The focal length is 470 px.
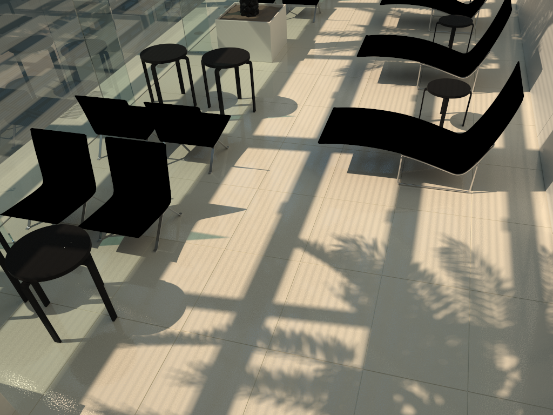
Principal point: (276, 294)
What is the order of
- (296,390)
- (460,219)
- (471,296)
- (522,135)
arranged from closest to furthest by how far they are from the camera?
(296,390), (471,296), (460,219), (522,135)

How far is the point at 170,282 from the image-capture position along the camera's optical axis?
184 inches

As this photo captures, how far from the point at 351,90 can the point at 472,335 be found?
4.96 metres

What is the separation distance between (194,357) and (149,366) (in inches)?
15.0

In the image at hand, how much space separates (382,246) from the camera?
490 centimetres

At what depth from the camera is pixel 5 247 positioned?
4682 millimetres

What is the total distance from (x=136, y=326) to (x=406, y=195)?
335 cm

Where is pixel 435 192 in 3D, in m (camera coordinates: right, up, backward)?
(1.86, 1.20, -5.50)

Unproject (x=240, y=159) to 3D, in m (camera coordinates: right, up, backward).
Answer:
(-0.48, 1.79, -6.19)

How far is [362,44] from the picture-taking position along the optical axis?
7.57 meters

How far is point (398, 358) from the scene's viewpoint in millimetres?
3929

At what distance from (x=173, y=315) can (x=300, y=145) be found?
324cm

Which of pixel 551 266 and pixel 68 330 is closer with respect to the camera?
pixel 68 330

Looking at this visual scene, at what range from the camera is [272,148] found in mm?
6334

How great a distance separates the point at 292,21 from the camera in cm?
979

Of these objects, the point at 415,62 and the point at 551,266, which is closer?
the point at 551,266

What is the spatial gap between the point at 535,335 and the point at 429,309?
0.89m

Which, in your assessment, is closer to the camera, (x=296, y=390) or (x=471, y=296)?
(x=296, y=390)

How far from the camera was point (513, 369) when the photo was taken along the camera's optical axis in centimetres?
381

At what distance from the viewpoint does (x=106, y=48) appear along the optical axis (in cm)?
620

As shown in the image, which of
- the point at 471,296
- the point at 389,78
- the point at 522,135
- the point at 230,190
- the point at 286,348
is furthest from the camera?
the point at 389,78

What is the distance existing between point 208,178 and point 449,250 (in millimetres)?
3012

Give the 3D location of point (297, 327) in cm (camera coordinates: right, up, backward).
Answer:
(19, -29, -420)
